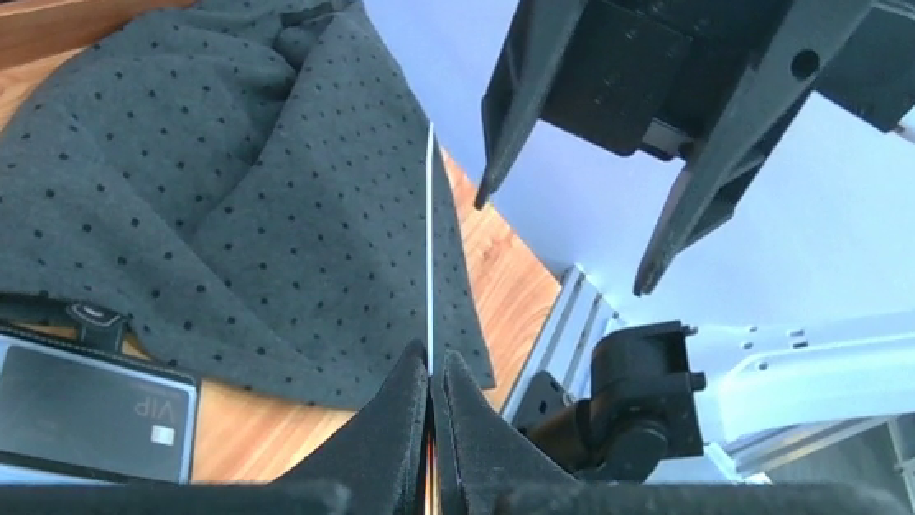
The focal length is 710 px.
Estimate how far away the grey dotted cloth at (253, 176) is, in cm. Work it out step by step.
Real size ~ 26.7 cm
Edge pixels: (19, 112), (423, 223)
Apparent size = sqrt((423 - 19)**2 + (223 - 112)**2) = 419 px
Depth = focal length * real size / apparent size = 710 * 26.7 / 419 = 45.2 cm
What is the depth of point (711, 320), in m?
0.781
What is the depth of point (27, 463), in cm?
29.1
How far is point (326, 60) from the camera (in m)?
0.519
